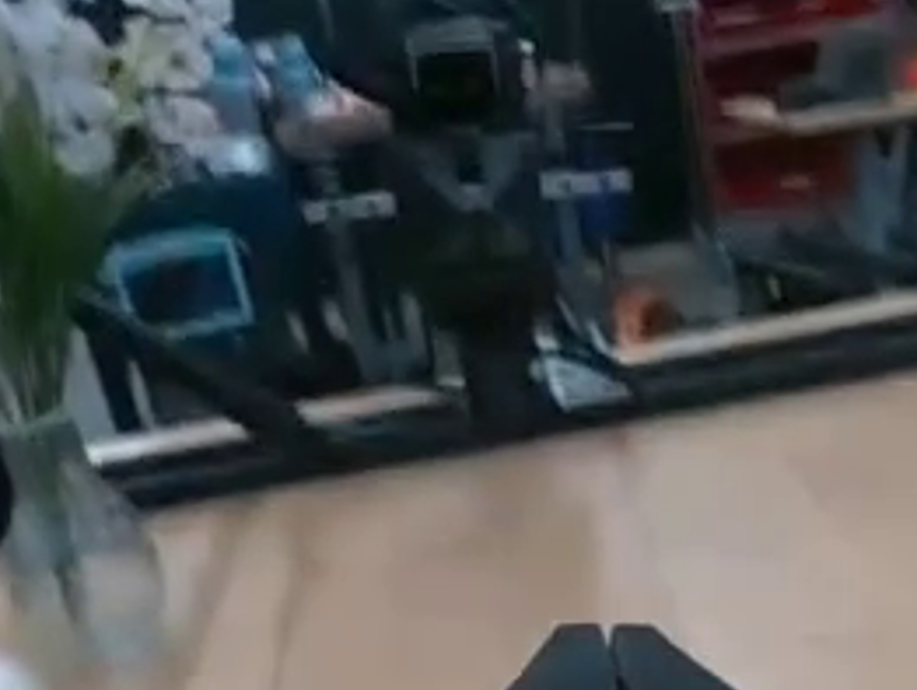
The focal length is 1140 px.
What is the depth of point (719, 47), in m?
3.87
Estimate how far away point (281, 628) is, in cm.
58.1
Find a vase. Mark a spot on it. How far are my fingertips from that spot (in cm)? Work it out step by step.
Where the fingertips would meet: at (606, 662), depth ≈ 10.9 cm
Vase: at (85, 576), depth ≈ 55.3 cm
Forward = object depth - fingertip depth = 55.3 - 10.9 = 44.4 cm
Right of the fingertips ≈ -21.1 cm
Down from the fingertips ≈ 3.4 cm
Total distance = √(forward² + right² + down²) = √(44.4² + (-21.1)² + 3.4²) = 49.3 cm
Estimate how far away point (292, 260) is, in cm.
271.0
